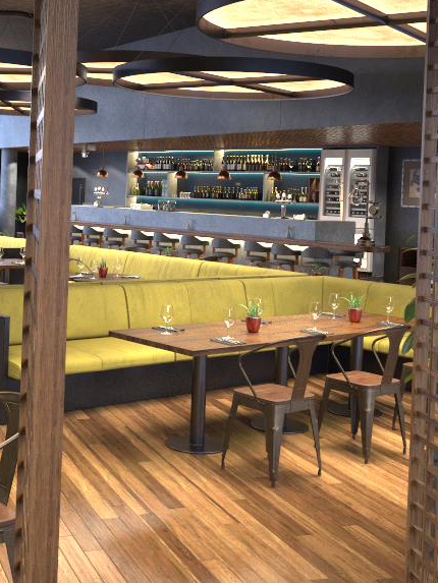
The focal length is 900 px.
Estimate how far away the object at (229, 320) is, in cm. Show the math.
Endpoints: (228, 307), (231, 337)
Real size ≈ 20.6 cm
Size in the image = √((231 - 228)² + (337 - 307)²) = 30 px
Depth = focal length · real size / size in the image = 900 · 20.6 / 30 = 618.0 cm
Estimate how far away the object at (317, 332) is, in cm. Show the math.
Endpoints: (301, 330), (334, 334)
Real size ≈ 24.3 cm
Size in the image = √((334 - 301)² + (334 - 330)²) = 33 px
Depth = focal length · real size / size in the image = 900 · 24.3 / 33 = 662.7 cm
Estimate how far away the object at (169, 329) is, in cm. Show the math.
Endpoints: (151, 327), (184, 331)
Real size ≈ 24.1 cm
Size in the image = √((184 - 151)² + (331 - 327)²) = 33 px
Depth = focal length · real size / size in the image = 900 · 24.1 / 33 = 657.3 cm
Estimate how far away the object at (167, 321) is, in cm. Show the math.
Endpoints: (167, 304), (167, 334)
Real size ≈ 21.4 cm
Size in the image = 334 - 304 = 30 px
Depth = focal length · real size / size in the image = 900 · 21.4 / 30 = 642.0 cm
